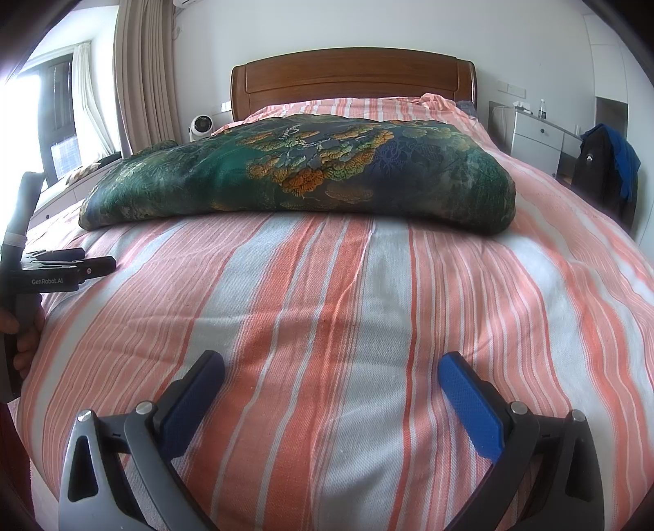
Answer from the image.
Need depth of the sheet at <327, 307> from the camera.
Somewhere near 13.3 centimeters.
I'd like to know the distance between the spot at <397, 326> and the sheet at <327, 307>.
roughly 3.8 centimeters
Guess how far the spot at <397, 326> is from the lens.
About 12.3 centimeters.
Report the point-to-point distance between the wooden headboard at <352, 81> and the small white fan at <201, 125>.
Just about 130.6 centimeters.
